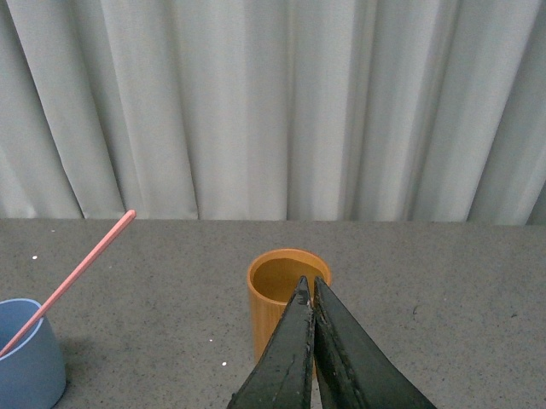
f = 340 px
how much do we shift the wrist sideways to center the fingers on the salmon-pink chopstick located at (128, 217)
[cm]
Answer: 13.4 cm left, approximately.
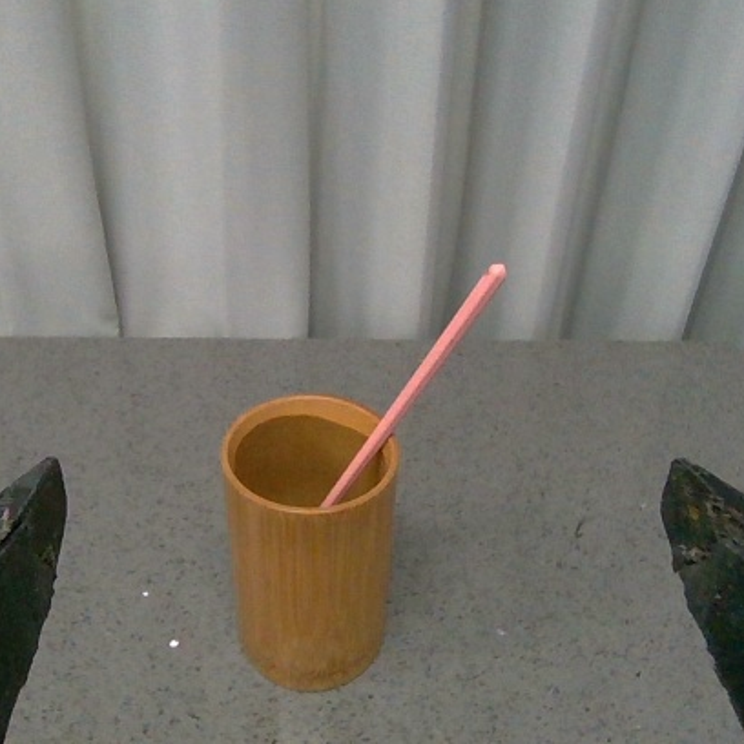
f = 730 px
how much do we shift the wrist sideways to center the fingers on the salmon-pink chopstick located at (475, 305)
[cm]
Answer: 6.8 cm right, approximately.
